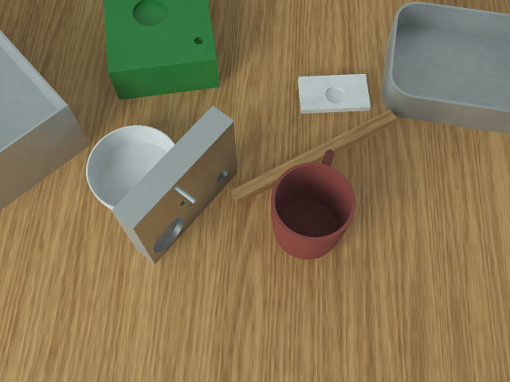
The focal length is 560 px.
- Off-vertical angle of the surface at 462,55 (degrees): 90
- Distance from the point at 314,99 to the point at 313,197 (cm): 13
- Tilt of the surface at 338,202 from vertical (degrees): 4
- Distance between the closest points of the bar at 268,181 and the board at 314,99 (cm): 2
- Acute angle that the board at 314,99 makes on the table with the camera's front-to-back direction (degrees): 87
